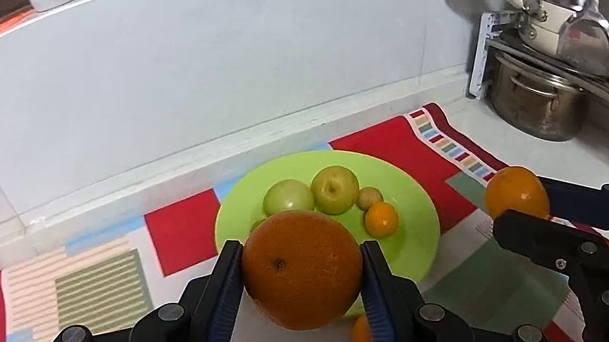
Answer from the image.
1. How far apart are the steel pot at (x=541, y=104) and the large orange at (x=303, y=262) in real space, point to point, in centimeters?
about 51.2 centimeters
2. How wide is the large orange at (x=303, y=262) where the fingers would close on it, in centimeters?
about 3.8 centimeters
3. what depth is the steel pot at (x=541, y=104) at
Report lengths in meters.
about 0.424 meters
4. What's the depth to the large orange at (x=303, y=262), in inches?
about 3.8 inches
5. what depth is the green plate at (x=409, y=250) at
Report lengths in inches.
about 11.6 inches
